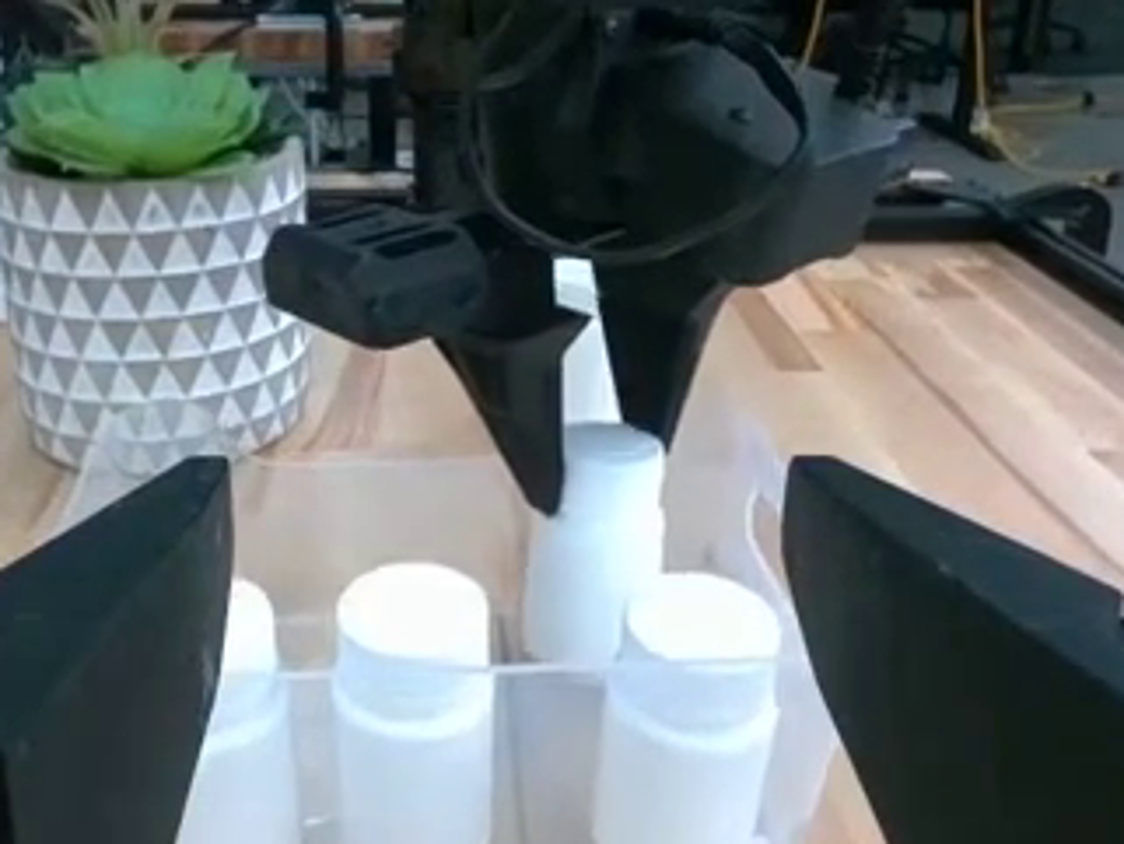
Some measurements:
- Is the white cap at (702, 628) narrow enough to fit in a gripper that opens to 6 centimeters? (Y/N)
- Y
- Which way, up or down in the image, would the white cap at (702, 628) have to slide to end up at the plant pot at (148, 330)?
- up
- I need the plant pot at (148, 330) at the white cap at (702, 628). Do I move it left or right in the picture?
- right
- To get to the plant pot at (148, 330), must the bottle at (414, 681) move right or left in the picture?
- left
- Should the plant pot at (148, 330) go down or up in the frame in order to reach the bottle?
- down
